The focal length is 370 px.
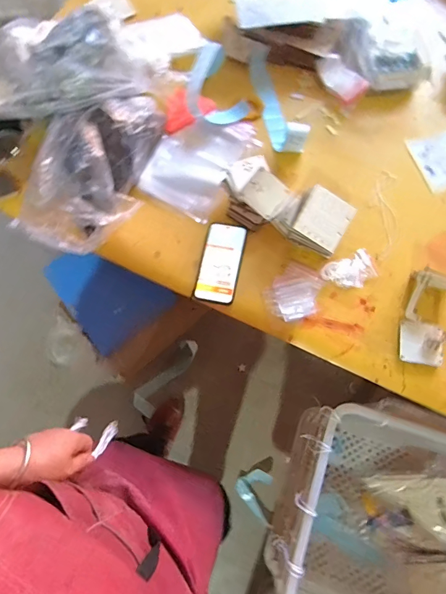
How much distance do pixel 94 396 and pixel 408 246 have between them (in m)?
1.119

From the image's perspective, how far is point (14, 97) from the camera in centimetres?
66.4

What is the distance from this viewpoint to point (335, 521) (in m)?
0.965

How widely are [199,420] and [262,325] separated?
30.02 inches

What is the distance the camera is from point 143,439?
122.4 cm

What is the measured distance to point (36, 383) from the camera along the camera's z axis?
1.363 meters

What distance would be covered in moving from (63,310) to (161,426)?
49.1 centimetres

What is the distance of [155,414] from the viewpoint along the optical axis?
4.159 ft

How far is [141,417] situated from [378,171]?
1.057 m

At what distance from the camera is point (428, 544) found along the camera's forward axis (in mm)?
872

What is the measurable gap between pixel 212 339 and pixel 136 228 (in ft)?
2.335

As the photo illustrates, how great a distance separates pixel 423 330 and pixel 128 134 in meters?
0.662

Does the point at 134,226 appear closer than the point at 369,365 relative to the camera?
No

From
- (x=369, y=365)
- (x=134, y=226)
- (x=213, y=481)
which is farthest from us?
(x=213, y=481)

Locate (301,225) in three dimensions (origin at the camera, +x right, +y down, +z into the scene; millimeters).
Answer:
(145, -131, 689)

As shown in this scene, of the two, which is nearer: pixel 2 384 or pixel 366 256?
pixel 366 256

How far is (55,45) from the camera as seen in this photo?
0.682 metres

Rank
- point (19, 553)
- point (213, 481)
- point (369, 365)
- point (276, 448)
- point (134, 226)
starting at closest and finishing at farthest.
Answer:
point (19, 553), point (369, 365), point (134, 226), point (213, 481), point (276, 448)

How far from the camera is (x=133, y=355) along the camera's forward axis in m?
1.106

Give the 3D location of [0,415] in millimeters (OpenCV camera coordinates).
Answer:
(-792, 423, 1330)

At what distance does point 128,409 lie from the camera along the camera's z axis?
4.302 feet

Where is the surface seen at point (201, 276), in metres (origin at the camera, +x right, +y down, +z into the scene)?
(-0.041, -0.038, 0.714)
